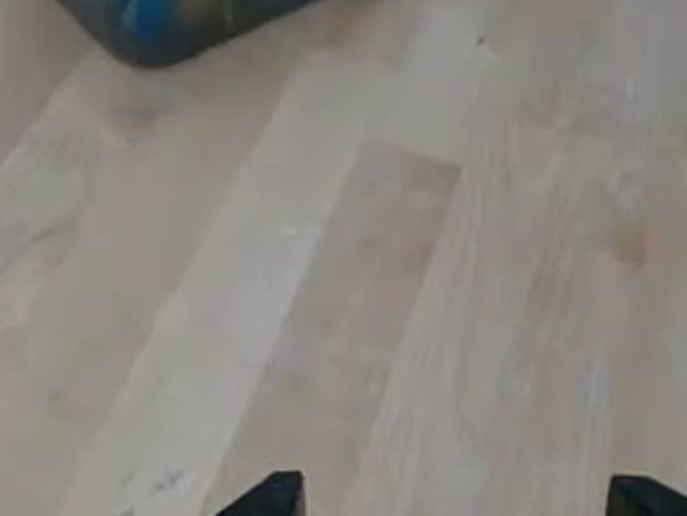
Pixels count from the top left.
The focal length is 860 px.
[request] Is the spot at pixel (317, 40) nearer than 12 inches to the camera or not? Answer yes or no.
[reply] no
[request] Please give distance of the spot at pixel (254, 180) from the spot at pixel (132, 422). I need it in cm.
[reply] around 12.8 centimetres
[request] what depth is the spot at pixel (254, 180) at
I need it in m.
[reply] around 0.389 metres
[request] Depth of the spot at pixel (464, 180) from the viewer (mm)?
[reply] around 405 millimetres
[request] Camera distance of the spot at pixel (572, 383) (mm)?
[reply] around 345 millimetres
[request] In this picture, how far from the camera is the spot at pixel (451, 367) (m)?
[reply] around 0.342 metres
